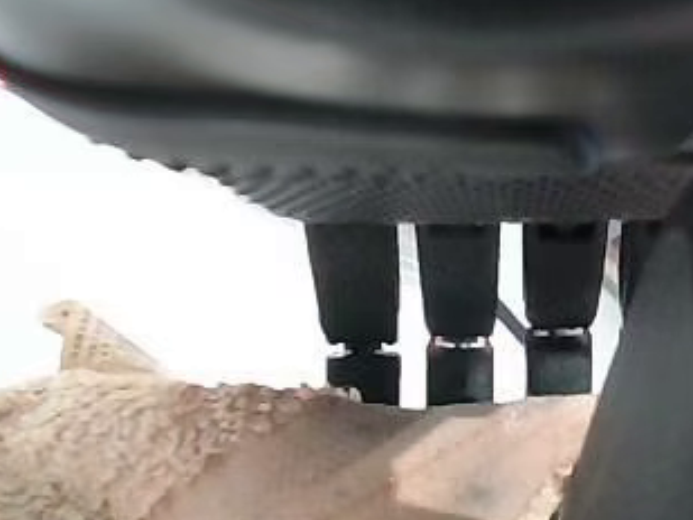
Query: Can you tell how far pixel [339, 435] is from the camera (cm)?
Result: Somewhere near 12.3 centimeters.
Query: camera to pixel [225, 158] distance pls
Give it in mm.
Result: It's 71 millimeters away.
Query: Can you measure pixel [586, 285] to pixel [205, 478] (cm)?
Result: Looks like 8.1 centimeters.
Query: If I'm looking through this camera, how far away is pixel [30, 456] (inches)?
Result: About 5.5 inches.
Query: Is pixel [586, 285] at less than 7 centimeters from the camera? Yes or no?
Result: No.
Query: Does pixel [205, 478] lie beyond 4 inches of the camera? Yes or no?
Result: Yes.
